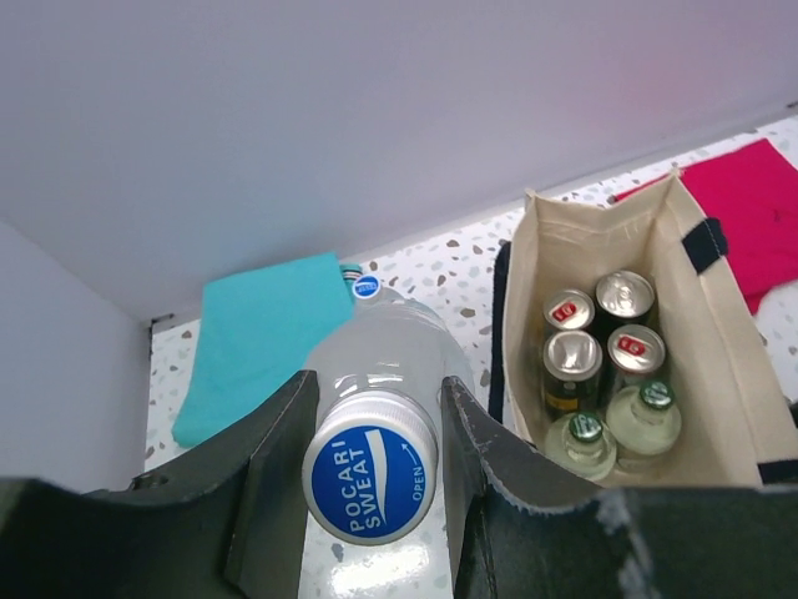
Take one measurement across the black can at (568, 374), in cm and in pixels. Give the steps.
Real size: about 5.2 cm
Edge pixels: (543, 374), (599, 374)
Size in pixels = 599 - 543 = 56 px
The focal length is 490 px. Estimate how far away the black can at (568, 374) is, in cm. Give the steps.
Depth = focal length * real size / size in pixels = 490 * 5.2 / 56 = 45.5 cm
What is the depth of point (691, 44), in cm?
63.3
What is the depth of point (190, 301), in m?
0.797
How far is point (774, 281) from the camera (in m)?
0.600
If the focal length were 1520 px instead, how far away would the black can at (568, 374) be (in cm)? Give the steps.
Depth = focal length * real size / size in pixels = 1520 * 5.2 / 56 = 141.1 cm
